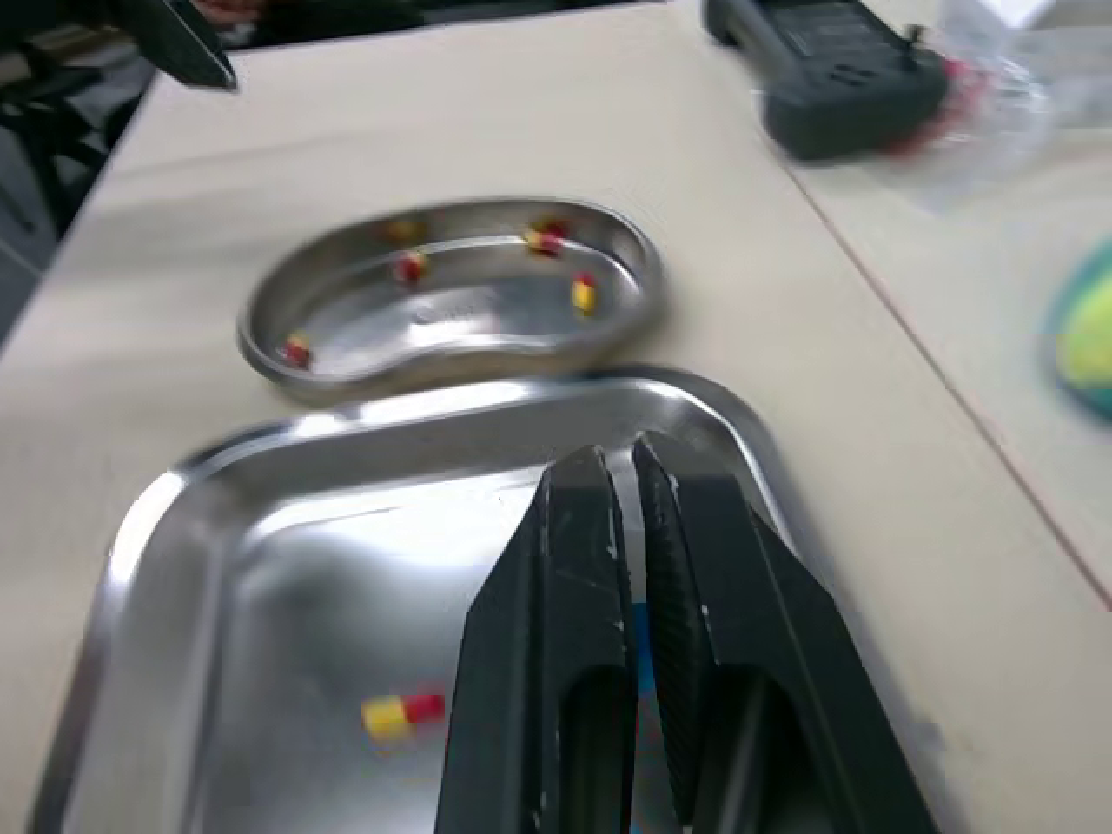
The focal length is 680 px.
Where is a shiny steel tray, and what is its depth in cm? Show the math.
Location: (483, 311)
Opposite edges: (239, 322), (660, 268)
Size in pixels = √((660 - 239)² + (322 - 268)²) = 424 px
True size ≈ 18.0 cm
Depth = focal length × true size / size in pixels = 680 × 18.0 / 424 = 28.9 cm
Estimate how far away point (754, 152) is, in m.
0.390
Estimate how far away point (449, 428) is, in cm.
24.1
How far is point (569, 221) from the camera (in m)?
0.325
